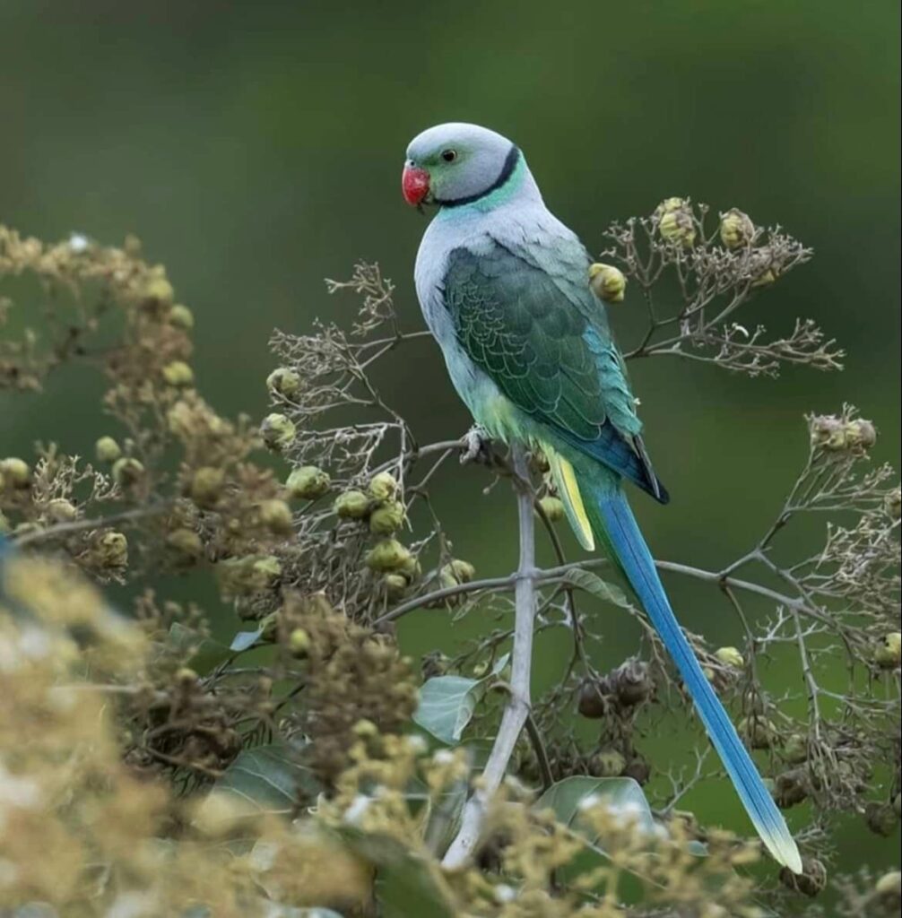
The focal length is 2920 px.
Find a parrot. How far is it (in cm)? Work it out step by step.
Location: (550, 382)
Endpoints: (429, 128), (798, 872)
Span in the image = sqrt((798 - 429)^2 + (872 - 128)^2) = 830 px
Real span ≈ 38.7 cm
Depth = focal length * real span / span in the image = 2920 * 38.7 / 830 = 136.1 cm
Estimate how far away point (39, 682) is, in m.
0.832
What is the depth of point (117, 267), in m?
0.876
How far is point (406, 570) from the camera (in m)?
1.079
